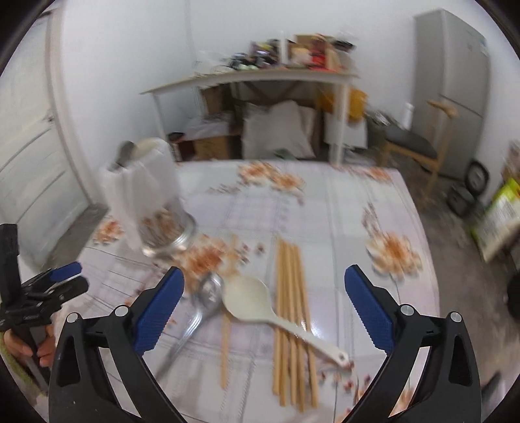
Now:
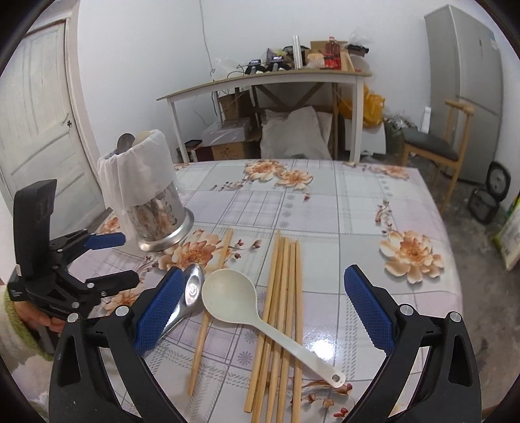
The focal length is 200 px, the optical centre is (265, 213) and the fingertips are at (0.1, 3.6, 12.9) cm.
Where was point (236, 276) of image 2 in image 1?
[249, 280]
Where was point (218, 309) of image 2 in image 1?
[237, 309]
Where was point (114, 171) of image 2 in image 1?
[123, 185]
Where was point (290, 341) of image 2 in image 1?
[302, 331]
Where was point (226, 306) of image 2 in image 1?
[244, 307]
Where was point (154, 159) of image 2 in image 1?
[162, 171]
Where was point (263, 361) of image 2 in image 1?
[282, 350]
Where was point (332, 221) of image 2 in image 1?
[325, 224]
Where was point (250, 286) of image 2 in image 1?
[262, 288]
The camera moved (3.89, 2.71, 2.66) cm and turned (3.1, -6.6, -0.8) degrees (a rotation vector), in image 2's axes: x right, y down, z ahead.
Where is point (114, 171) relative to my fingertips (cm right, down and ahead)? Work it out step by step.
Match in image 1: (123, 185)
Lens distortion: too large to triangulate
Depth by eye ≈ 19.7 cm
Right of the camera ≈ -19.3 cm
Down from the camera ≈ -5.3 cm
From the fingertips = (right, down, depth) - fingertips = (-19.3, -5.3, 19.7) - (0.1, 3.6, 12.9) = (-19.4, -8.9, 6.8) cm
Would closing now pinch that exact spot? no
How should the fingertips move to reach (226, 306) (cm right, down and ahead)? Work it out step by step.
Match in image 1: (244, 307)
Lens distortion: small
Without the rotation = (244, 307) rotated by (-3.1, 6.6, 0.8) degrees = (265, 320)
Shift in x = 265 - 226 = 39 px
Pixels from centre = 265 - 265 = 0 px
Depth = (focal length · move right - pixels from centre · move ahead) / shift = (200 · 3.89 - 0 · 2.66) / 39 = (778 - 0) / 39 = 778 / 39 = 19.9 cm
Right of the camera ≈ -4.3 cm
Down from the camera ≈ 10.1 cm
From the fingertips = (right, down, depth) - fingertips = (-4.3, 10.1, 19.9) - (0.1, 3.6, 12.9) = (-4.4, 6.5, 7.0) cm
Would closing now pinch that exact spot? no
